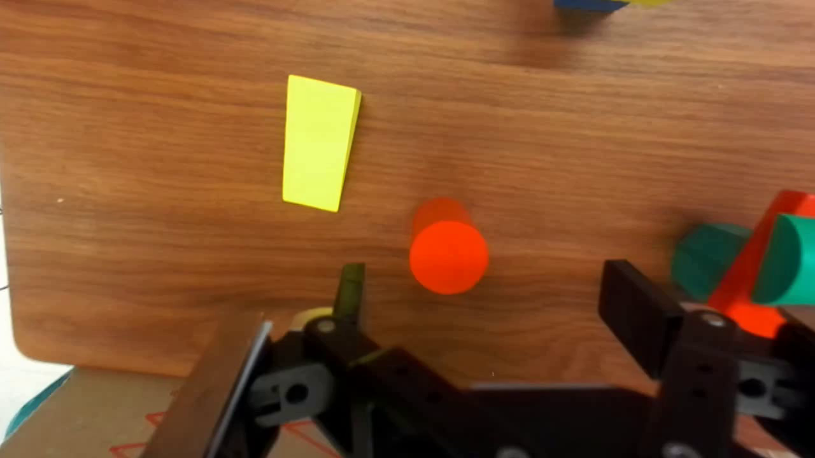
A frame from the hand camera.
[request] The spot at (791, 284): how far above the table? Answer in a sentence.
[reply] It's 8.1 cm up.
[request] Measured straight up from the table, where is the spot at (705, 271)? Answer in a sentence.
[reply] Its height is 3.0 cm.
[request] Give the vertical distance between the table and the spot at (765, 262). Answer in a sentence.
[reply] It's 6.7 cm up.
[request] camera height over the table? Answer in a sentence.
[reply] It's 24.0 cm up.
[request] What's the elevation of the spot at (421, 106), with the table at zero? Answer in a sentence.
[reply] It's 0.0 cm up.
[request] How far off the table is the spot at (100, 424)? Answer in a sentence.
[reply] It's 3.7 cm up.
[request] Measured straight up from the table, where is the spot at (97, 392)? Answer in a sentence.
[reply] Its height is 1.5 cm.
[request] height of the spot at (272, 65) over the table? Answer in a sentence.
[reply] It's 0.0 cm up.
